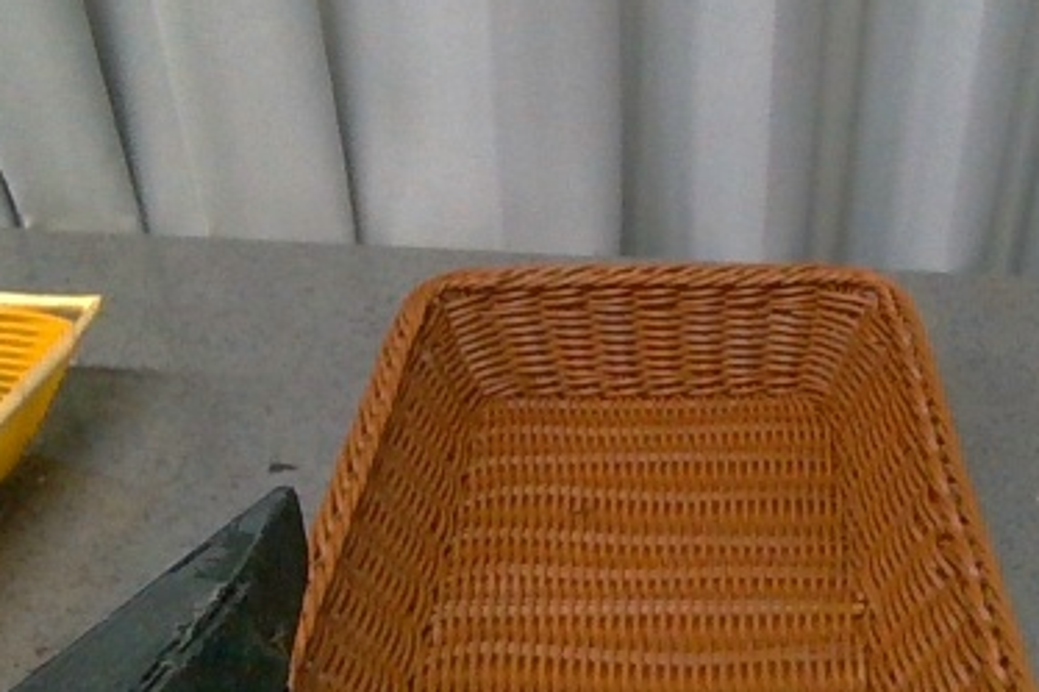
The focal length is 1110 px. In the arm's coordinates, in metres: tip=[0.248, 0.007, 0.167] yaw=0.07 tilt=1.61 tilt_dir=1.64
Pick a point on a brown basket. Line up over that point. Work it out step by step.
Brown basket: at (657, 643)
Where the gripper would land: below the picture
Offset right in the picture ≈ -0.012 m
Offset up in the picture ≈ 0.227 m
Picture right, in the arm's axes = (cos(yaw), sin(yaw)) = (cos(0.07), sin(0.07)) = (0.998, 0.070)
Picture up, in the arm's axes = (-sin(yaw), cos(yaw)) = (-0.070, 0.998)
Move = offset right × picture right + offset up × picture up = -0.012 × (0.998, 0.070) + 0.227 × (-0.070, 0.998) = (-0.028, 0.226) m
Goal = tip + move = (0.248, 0.007) + (-0.028, 0.226) = (0.220, 0.233) m
Distance to move = √((-0.028)² + 0.226²) = 0.228 m
Already lined up (within 0.02 m)? 0.228 ≥ 0.02, so no
